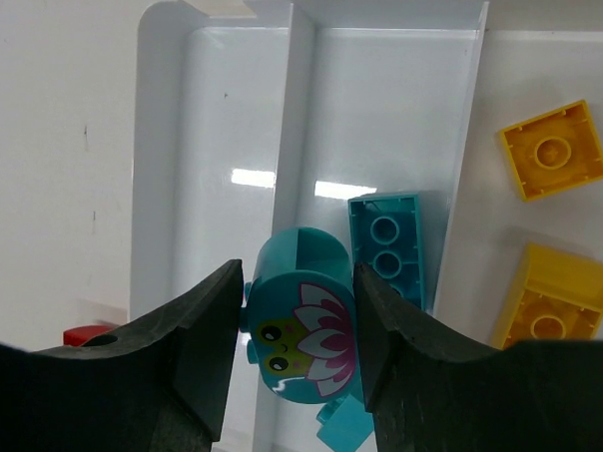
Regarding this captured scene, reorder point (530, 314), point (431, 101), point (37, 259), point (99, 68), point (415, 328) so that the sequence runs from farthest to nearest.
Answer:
point (37, 259), point (99, 68), point (431, 101), point (530, 314), point (415, 328)

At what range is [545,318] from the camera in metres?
0.162

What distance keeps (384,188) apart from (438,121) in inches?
1.60

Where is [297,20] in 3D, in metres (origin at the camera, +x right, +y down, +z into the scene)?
(-0.002, -0.094, 0.177)

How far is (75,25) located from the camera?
0.249m

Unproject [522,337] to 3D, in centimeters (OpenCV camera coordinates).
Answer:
(9.6, 4.8, 16.6)

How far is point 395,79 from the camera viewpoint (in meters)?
0.188

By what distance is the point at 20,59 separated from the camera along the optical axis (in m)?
0.267

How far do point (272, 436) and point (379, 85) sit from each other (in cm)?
21.0

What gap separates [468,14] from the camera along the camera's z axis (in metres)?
0.159

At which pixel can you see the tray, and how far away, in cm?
[163, 184], 22.7 cm

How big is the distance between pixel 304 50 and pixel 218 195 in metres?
0.093

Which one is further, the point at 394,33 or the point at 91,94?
the point at 91,94

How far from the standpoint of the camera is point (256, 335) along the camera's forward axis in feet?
0.453

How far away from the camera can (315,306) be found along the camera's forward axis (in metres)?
0.133

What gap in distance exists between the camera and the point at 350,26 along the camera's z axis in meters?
0.190

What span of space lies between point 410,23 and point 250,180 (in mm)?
113

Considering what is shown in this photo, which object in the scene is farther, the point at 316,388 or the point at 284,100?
the point at 284,100
